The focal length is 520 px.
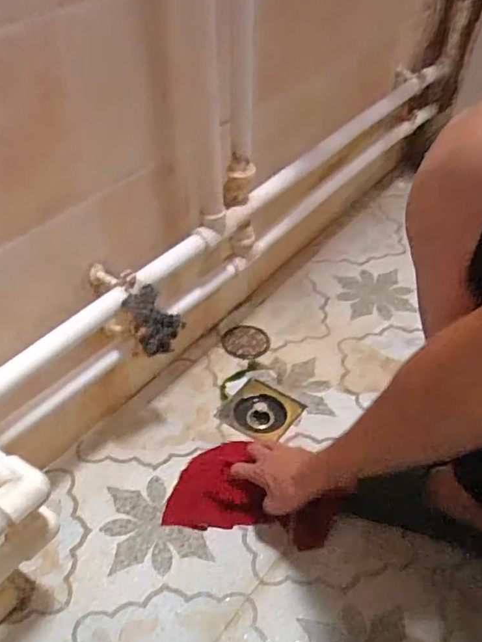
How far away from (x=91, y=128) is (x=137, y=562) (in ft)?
1.515

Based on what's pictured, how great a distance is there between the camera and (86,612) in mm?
506

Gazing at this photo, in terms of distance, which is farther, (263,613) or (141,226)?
(141,226)

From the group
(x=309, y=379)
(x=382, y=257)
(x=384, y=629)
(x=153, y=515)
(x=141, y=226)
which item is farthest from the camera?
(x=382, y=257)

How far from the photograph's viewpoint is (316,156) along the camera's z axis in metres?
0.873

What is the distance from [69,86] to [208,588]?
20.30 inches

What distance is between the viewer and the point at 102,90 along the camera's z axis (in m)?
0.574

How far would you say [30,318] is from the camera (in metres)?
0.577

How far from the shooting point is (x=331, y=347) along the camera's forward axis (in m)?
0.880

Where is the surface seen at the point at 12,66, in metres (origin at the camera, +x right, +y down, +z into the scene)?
(-0.183, -0.187, 0.488)

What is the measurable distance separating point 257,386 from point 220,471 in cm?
17.8

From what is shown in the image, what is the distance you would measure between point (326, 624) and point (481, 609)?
0.166 meters

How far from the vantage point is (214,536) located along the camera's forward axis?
59.8 cm

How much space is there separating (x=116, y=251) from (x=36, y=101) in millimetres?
170

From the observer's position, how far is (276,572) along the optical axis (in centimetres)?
55.7

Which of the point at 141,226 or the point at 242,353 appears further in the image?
the point at 242,353

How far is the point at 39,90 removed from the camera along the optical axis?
1.711 ft

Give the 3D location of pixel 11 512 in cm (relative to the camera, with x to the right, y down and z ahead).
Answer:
(-18.3, 15.2, 38.1)

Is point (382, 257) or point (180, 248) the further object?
point (382, 257)

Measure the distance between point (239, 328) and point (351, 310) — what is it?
20.4cm

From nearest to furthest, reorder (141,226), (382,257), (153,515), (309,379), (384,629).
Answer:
(384,629) → (153,515) → (141,226) → (309,379) → (382,257)

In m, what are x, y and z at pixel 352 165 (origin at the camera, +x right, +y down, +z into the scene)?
(0.189, -0.235, 0.997)

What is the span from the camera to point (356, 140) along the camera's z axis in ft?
3.192
